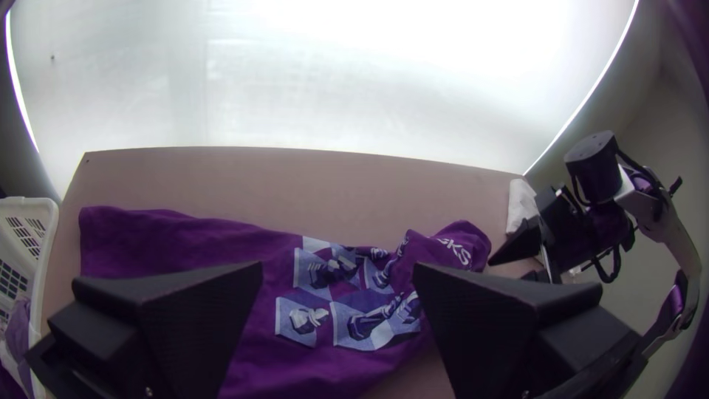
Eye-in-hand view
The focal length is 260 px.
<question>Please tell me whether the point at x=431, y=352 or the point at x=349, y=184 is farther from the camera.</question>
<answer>point at x=349, y=184</answer>
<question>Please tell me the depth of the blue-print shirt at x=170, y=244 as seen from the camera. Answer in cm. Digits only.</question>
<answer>26.1</answer>
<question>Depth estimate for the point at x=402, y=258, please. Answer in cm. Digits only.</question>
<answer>34.3</answer>
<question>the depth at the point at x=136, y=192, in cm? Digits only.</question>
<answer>30.6</answer>
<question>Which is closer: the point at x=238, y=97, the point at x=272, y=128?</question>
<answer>point at x=238, y=97</answer>
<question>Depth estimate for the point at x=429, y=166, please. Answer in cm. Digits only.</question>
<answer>54.3</answer>
